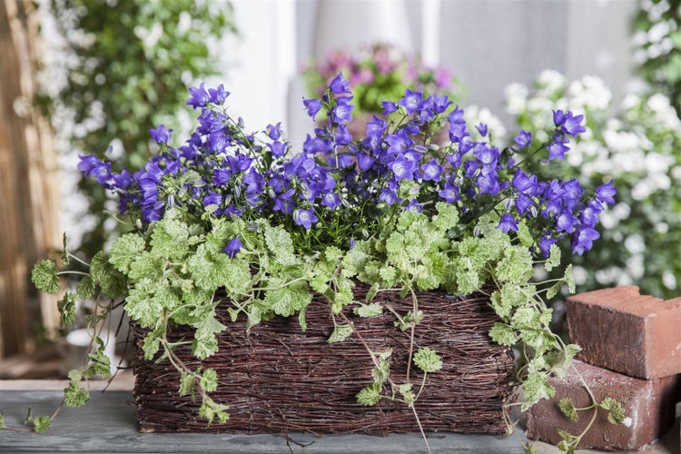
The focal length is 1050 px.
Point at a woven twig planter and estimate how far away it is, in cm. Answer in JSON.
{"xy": [338, 373], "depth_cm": 107.1}
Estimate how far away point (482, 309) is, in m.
1.07
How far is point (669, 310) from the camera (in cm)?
110.5
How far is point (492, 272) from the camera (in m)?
1.05
